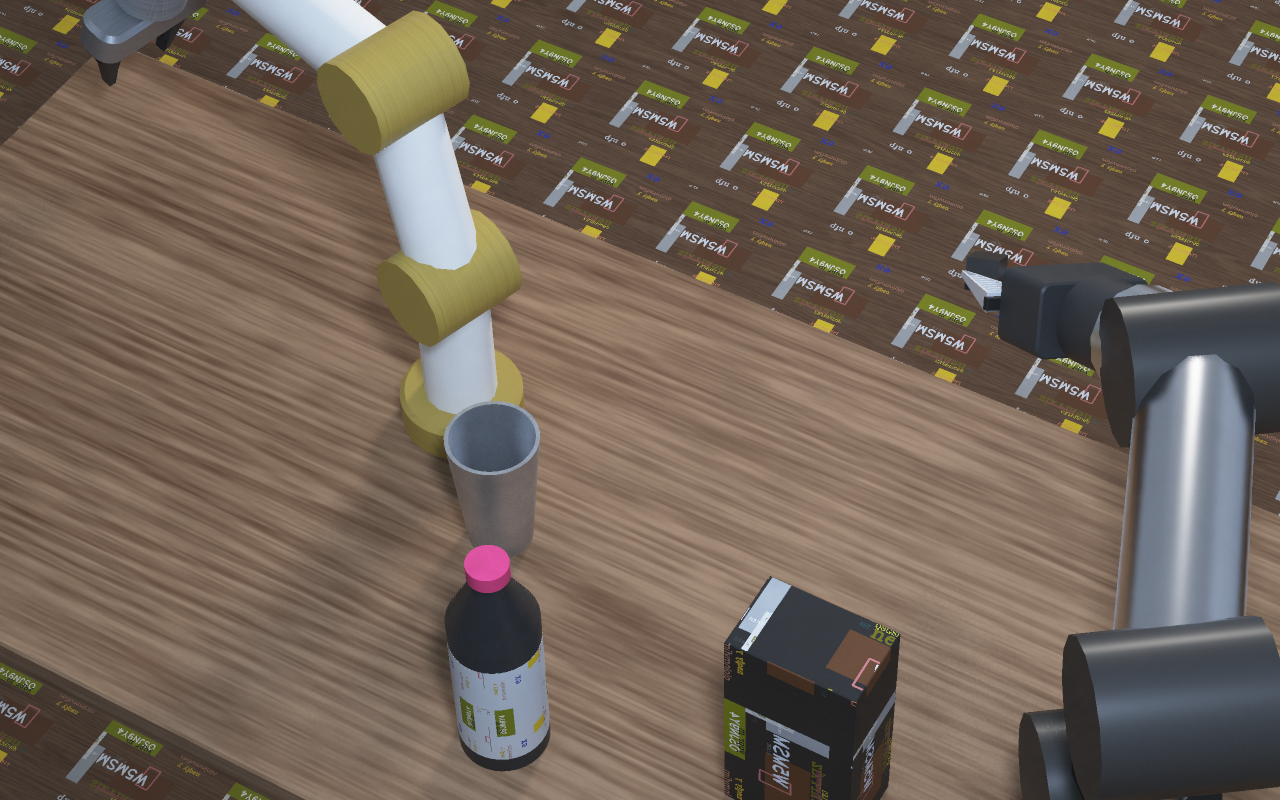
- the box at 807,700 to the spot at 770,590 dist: 0.08 m
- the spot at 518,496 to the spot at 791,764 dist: 0.30 m
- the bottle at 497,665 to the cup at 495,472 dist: 0.18 m
